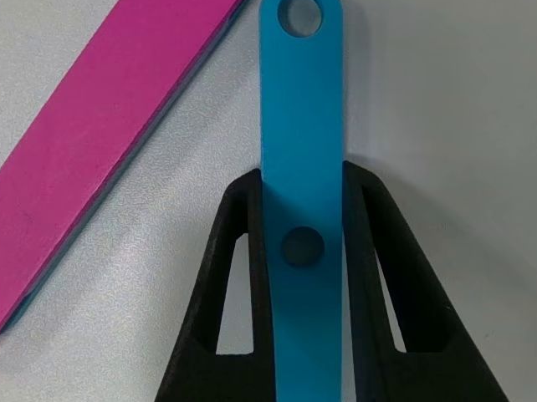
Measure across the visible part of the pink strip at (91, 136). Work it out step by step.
Real size ≈ 2.0 cm
Endpoints: (46, 104), (124, 159)
Apparent size = sqrt((124 - 46)^2 + (159 - 104)^2) = 95 px
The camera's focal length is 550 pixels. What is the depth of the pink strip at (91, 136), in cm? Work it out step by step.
Distance from the camera = focal length * real size / apparent size = 550 * 2.0 / 95 = 11.6 cm
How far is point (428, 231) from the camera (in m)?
0.124
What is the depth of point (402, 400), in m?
0.076
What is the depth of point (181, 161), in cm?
12.2
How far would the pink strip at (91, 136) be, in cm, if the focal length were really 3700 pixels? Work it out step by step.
Distance from the camera = focal length * real size / apparent size = 3700 * 2.0 / 95 = 77.9 cm
